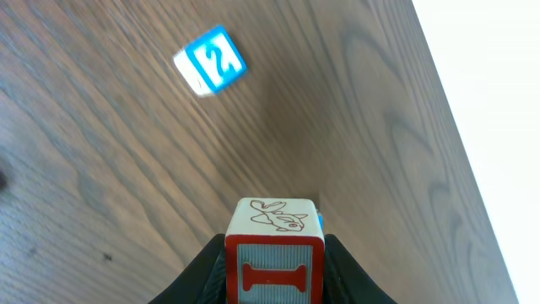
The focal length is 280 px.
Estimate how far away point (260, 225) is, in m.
0.085
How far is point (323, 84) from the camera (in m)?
0.245
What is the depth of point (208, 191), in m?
0.202
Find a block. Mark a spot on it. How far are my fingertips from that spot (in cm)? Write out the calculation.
Where the fingertips would meet: at (269, 249), depth ≈ 9.5 cm
Block: at (274, 237), depth ≈ 8.0 cm
Forward = object depth - fingertip depth = 8.0 - 9.5 = -1.5 cm
Right of the fingertips ≈ 0.2 cm
Down from the fingertips ≈ -0.9 cm
Straight-line distance = sqrt(forward^2 + right^2 + down^2) = sqrt((-1.5)^2 + 0.2^2 + (-0.9)^2) = 1.8 cm
